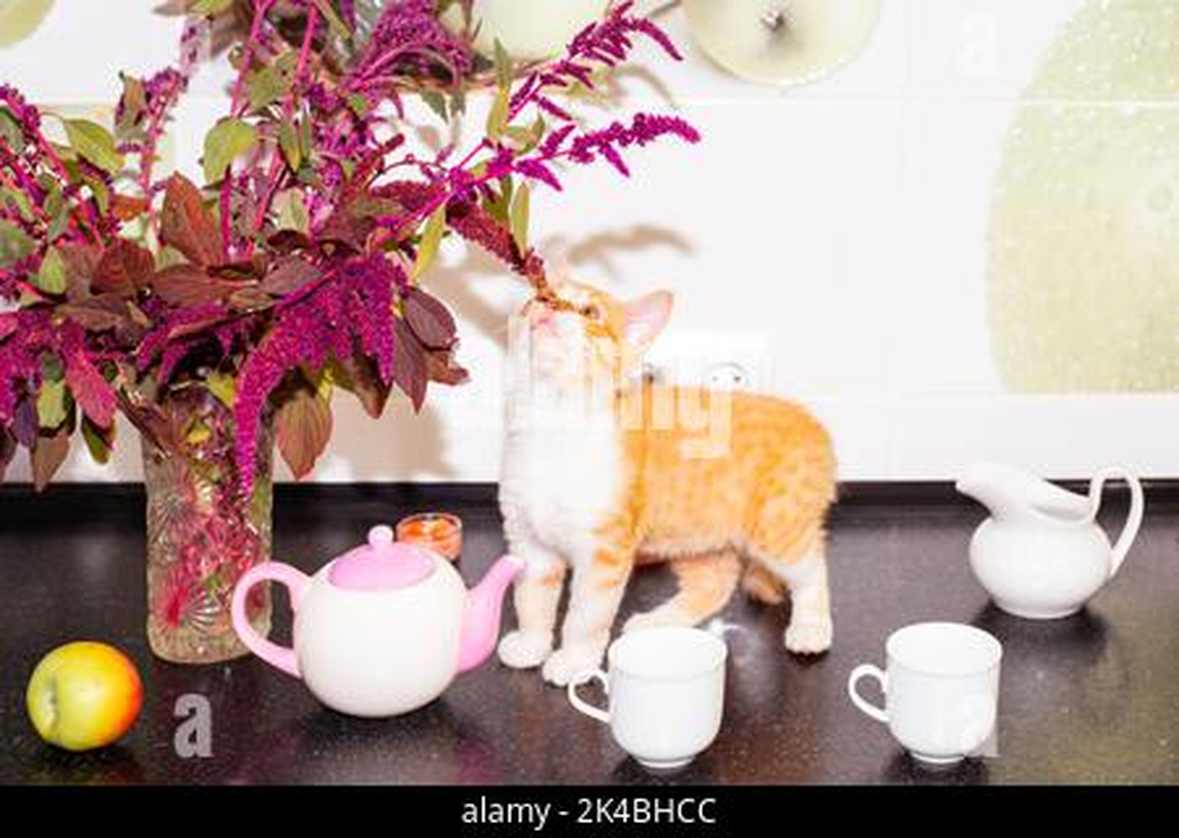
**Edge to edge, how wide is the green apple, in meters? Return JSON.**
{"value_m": 0.07}

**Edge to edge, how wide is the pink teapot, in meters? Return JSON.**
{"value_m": 0.16}

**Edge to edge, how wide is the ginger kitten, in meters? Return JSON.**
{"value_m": 0.24}

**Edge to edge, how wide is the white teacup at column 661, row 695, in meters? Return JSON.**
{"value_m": 0.09}

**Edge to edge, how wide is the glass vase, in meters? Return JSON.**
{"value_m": 0.08}

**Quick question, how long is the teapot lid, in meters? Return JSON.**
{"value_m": 0.07}

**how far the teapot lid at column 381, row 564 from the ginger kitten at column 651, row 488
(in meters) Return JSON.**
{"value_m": 0.22}

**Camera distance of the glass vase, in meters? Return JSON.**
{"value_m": 1.52}

